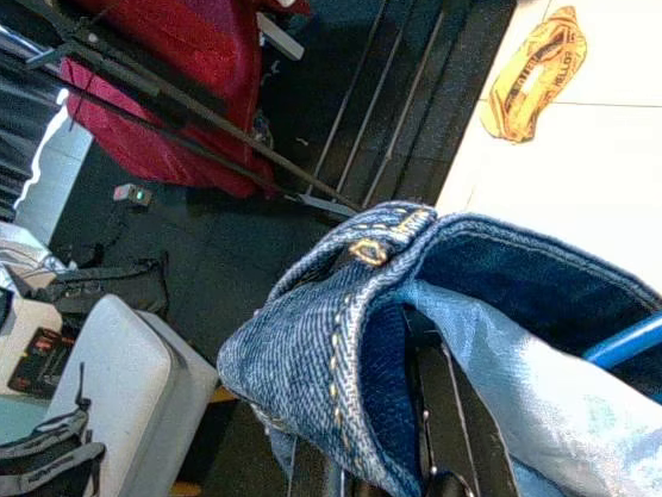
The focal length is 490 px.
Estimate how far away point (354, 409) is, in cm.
6.2
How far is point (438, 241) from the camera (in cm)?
8.5
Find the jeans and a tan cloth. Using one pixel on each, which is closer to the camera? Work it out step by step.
Jeans: pixel (317, 361), depth ≈ 6.6 cm
Tan cloth: pixel (553, 53), depth ≈ 113.6 cm
Compare the depths: 6.6 < 113.6
Closer: jeans
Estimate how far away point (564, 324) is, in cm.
11.8
